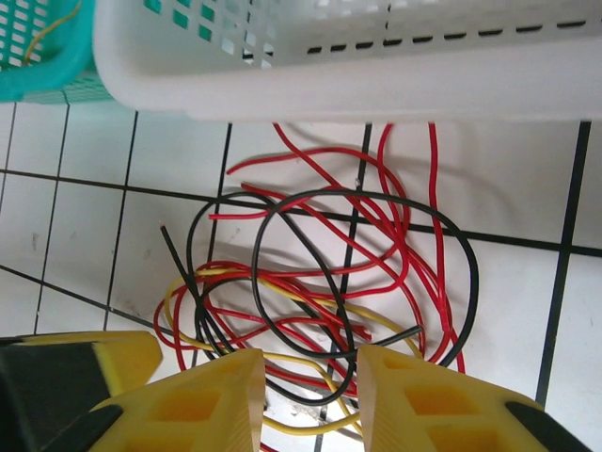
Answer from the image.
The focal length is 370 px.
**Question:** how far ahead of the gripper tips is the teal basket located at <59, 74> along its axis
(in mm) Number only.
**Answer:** 117

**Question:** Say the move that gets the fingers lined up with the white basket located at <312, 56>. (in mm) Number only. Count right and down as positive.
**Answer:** 4, -67

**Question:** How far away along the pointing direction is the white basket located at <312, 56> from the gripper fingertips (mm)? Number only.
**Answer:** 177

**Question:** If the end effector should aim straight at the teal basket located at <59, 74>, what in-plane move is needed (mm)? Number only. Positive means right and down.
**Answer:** -115, -60

